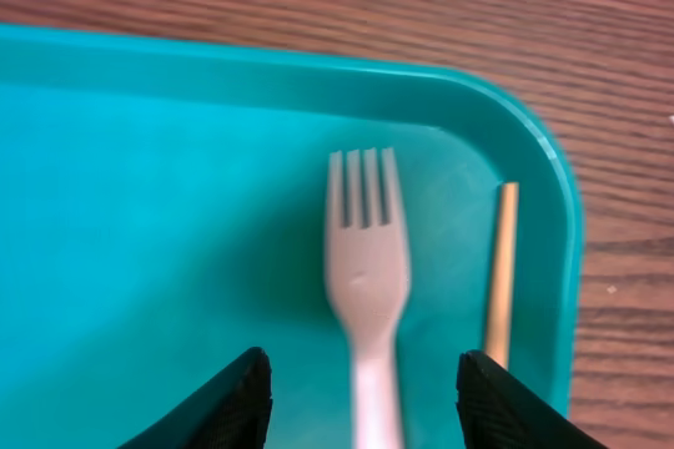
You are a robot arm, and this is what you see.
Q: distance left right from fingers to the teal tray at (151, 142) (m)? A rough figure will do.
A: left 0.07 metres
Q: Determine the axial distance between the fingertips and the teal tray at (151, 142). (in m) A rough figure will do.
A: 0.06 metres
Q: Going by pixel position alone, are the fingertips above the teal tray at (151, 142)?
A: no
